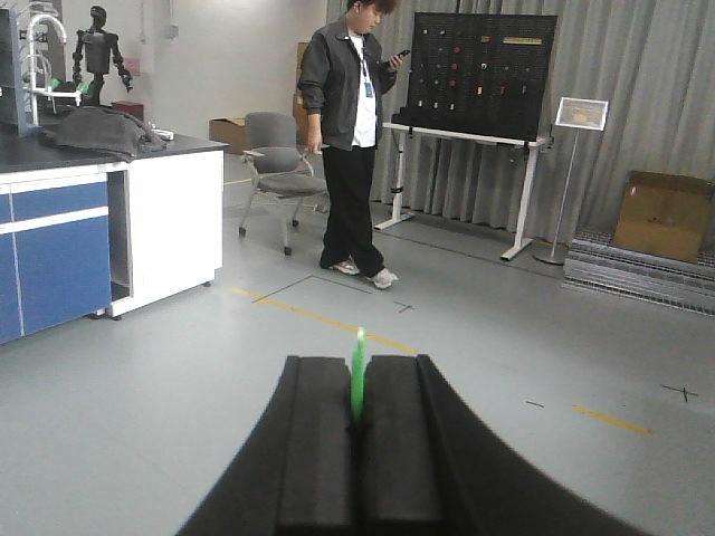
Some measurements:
[request] Work out whether point (174, 391) or point (480, 159) is the more distant one.
[reply] Point (480, 159)
[request] How far away does point (476, 402) sit from the point where this was shot? A rough figure will do. Say it as you would aloud.
[reply] Two hundred five centimetres
[request] Give an estimate of the distance between point (174, 391) and point (476, 402). A rough figure will do. Say it as you would aloud.
[reply] One hundred nine centimetres
